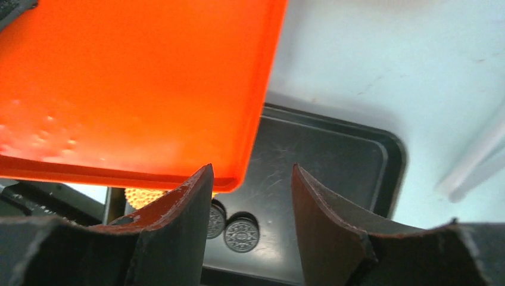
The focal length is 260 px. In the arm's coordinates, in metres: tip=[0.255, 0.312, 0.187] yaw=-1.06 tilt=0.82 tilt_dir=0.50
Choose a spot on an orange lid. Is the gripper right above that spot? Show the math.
Orange lid: at (134, 77)
Spot straight below the gripper: (251, 153)
Error right in the image ≈ -0.097 m
Error up in the image ≈ 0.067 m
Image right, in the arm's axes = (cos(yaw), sin(yaw)) = (cos(-1.06), sin(-1.06)) = (0.489, -0.872)
Image up, in the arm's axes = (-sin(yaw), cos(yaw)) = (0.872, 0.489)
Move = error right × image right + error up × image up = -0.097 × (0.489, -0.872) + 0.067 × (0.872, 0.489) = (0.011, 0.117) m
New position = tip + move = (0.255, 0.312) + (0.011, 0.117) = (0.266, 0.429) m
Distance to move = √(0.011² + 0.117²) = 0.118 m
Lined up (within 0.02 m)? 0.118 ≥ 0.02, so no
